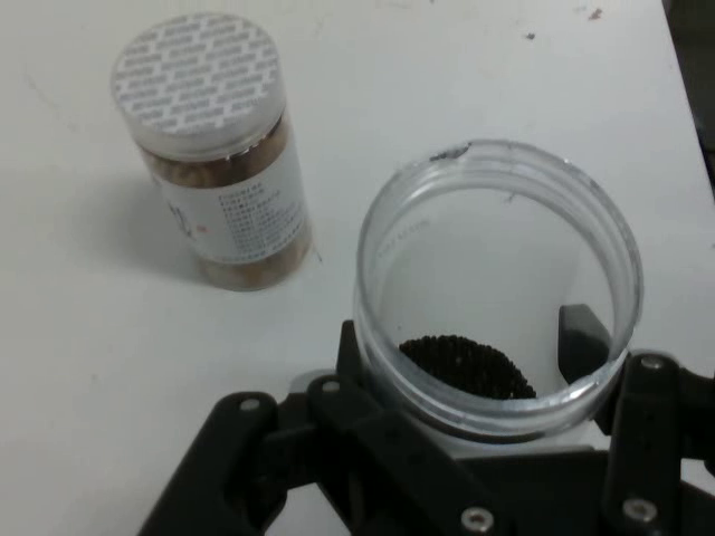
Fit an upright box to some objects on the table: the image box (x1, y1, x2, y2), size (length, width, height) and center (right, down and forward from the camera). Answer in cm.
jar with white label: [112, 13, 311, 290], [6.0, 6.0, 11.9], [-5.7, -4.3, 30.6] cm

